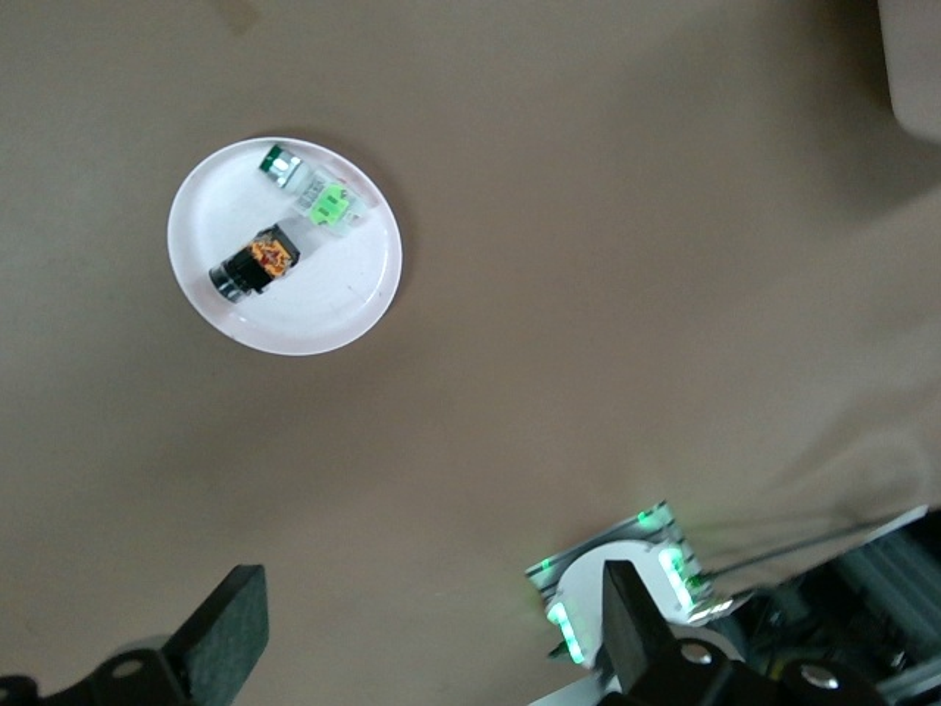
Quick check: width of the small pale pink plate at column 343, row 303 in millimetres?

186

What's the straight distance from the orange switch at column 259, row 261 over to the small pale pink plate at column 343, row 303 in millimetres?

84

